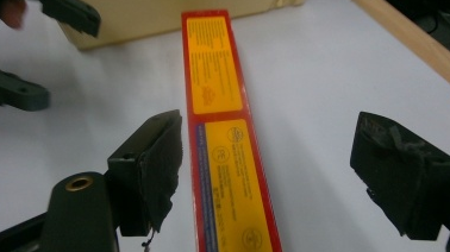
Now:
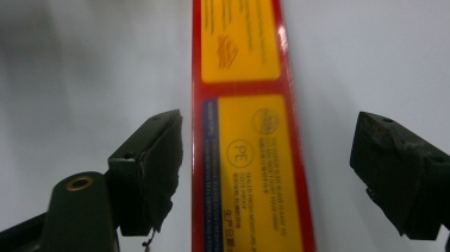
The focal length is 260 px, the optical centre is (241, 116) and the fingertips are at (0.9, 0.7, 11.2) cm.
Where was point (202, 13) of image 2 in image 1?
[191, 73]
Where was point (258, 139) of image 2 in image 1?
[232, 145]
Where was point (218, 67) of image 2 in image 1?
[203, 104]
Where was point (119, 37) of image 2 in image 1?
[128, 91]
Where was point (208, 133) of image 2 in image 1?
[200, 144]
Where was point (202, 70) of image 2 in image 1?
[193, 107]
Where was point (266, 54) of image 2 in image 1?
[233, 95]
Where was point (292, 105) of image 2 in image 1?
[251, 125]
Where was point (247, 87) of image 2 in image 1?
[222, 115]
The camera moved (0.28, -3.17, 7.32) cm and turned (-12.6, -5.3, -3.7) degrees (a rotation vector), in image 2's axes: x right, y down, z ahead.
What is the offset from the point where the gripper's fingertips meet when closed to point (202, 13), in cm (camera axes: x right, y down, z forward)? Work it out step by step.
Same point in image 1: (191, 73)
Lens distortion: small
With the camera's turn undone = (191, 73) rotated by (12.6, 5.3, 3.7) degrees = (218, 9)
Parallax in x = 218 − 202 = 16 px
Pixels from centre = 218 − 241 = -23 px
Depth = (focal length × move right − pixels from centre × move ahead) ÷ parallax = (260 × 0.28 − (-23) × 7.32) ÷ 16 = (72.8 − (-168.36)) ÷ 16 = 241.16 ÷ 16 = 15.1 cm
Right of the camera = (x − centre x) × depth ÷ focal length = (202 − 241) × 15.1 ÷ 260 = -2.3 cm
Down from the camera = (y − centre y) × depth ÷ focal length = (13 − 116) × 15.1 ÷ 260 = -6.0 cm
From the fingertips = (right, down, depth) − fingertips = (-2.3, -6.0, 15.1) − (0.9, 0.7, 11.2) = (-3.2, -6.7, 3.9) cm
If I closed now, would that point be between the fingertips? no
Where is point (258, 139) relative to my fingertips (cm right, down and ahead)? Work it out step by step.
Same point in image 1: (232, 145)
Lens distortion: small
With the camera's turn undone = (232, 145) rotated by (12.6, 5.3, 3.7) degrees = (256, 88)
Parallax in y = 88 − 139 = -51 px
Pixels from centre = 88 − 116 = -28 px
Depth = (focal length × move down − pixels from centre × move ahead) ÷ parallax = (260 × (-3.17) − (-28) × 7.32) ÷ (-51) = (-824.2 − (-204.96)) ÷ (-51) = -619.24 ÷ (-51) = 12.1 cm
Right of the camera = (x − centre x) × depth ÷ focal length = (258 − 241) × 12.1 ÷ 260 = 0.8 cm
Down from the camera = (y − centre y) × depth ÷ focal length = (139 − 116) × 12.1 ÷ 260 = 1.1 cm
From the fingertips = (right, down, depth) − fingertips = (0.8, 1.1, 12.1) − (0.9, 0.7, 11.2) = (-0.1, 0.4, 0.9) cm
If I closed now, would that point be between the fingertips? maybe
